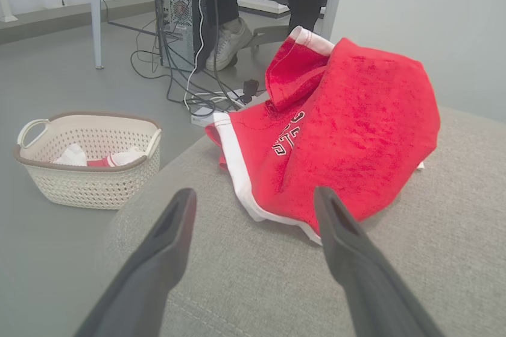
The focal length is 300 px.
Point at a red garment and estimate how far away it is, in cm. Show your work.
Pixel: (344, 132)
Edge pixels: (250, 214), (400, 54)
Size in the image = √((400 - 250)² + (214 - 54)²) = 219 px
Physical size ≈ 18.8 cm
Distance from the camera = focal length × physical size / size in the image = 300 × 18.8 / 219 = 25.8 cm
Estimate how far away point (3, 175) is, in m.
0.81
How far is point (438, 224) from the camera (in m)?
0.25
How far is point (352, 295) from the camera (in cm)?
7.3
